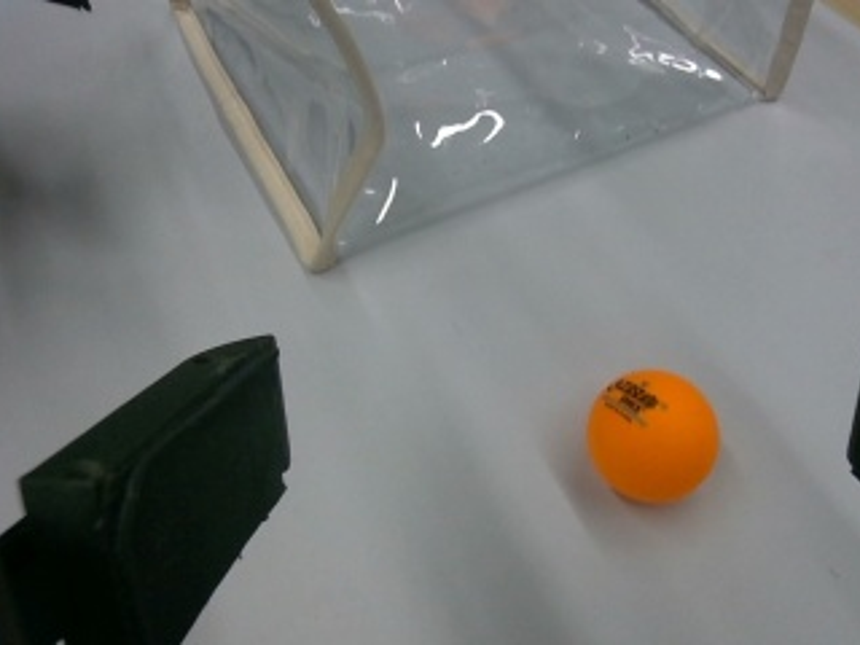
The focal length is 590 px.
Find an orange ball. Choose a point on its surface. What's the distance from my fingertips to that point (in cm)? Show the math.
Where the fingertips would meet: at (563, 355), depth: about 11.2 cm
Orange ball: at (651, 436), depth: about 16.1 cm
Forward = object depth - fingertip depth = 16.1 - 11.2 = 4.9 cm
Right of the fingertips: about 2.8 cm
Down from the fingertips: about 2.5 cm
Total distance = sqrt(forward^2 + right^2 + down^2) = sqrt(4.9^2 + 2.8^2 + 2.5^2) = 6.2 cm
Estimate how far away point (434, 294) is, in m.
0.227
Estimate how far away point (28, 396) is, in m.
0.199
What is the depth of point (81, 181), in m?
0.252
